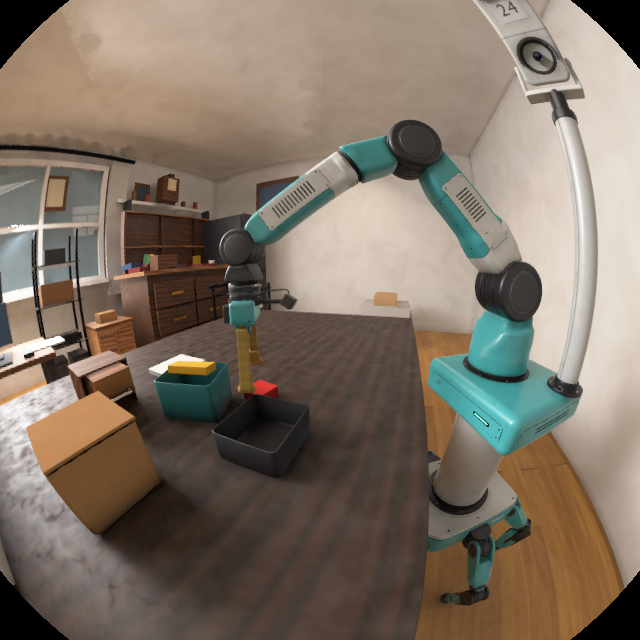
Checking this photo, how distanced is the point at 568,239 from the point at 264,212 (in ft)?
6.378

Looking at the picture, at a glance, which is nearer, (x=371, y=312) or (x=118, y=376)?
(x=118, y=376)

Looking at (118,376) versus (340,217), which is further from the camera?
(340,217)

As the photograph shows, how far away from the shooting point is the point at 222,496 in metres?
0.267

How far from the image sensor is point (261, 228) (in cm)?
41.1

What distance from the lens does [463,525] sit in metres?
0.406

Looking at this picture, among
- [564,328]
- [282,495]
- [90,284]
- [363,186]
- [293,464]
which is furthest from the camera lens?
[363,186]

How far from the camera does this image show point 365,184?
3537 millimetres

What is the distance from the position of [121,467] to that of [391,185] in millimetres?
4219

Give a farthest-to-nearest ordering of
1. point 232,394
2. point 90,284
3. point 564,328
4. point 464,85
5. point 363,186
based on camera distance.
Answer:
point 363,186
point 90,284
point 464,85
point 564,328
point 232,394

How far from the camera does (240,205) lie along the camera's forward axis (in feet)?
14.194

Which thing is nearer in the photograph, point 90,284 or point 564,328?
point 564,328

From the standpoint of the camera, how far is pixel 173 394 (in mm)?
422

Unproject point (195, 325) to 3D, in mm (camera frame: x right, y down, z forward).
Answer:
(-1598, 71, 2868)

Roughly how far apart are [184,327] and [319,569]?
2936 mm

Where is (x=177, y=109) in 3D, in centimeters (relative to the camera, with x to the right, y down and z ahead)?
(-161.0, -237.9, 169.6)

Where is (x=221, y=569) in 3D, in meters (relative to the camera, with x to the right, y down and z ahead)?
(-0.110, 0.278, 0.154)

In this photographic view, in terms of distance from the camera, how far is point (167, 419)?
432 millimetres

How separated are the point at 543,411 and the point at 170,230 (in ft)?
13.057

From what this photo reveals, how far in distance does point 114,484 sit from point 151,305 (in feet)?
8.387

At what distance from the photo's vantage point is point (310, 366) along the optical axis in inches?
29.02

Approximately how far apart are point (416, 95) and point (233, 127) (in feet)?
7.536

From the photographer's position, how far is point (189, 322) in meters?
2.690
